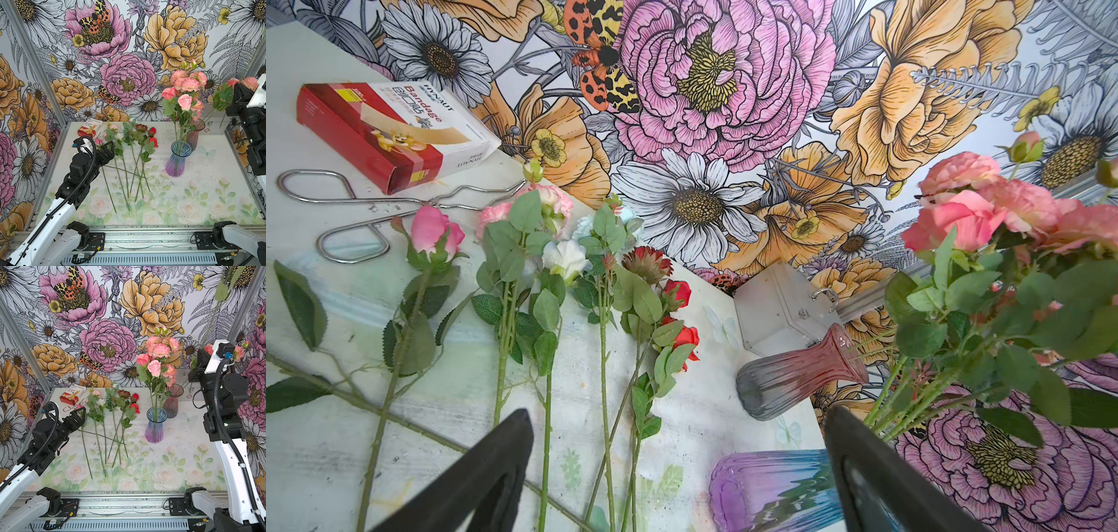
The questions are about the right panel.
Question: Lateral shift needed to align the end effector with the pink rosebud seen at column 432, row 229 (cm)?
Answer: 25 cm left

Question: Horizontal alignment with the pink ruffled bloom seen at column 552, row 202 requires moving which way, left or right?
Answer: left

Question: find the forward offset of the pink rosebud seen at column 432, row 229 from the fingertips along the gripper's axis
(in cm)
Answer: 22 cm

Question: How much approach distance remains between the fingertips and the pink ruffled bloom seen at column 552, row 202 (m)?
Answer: 0.34 m

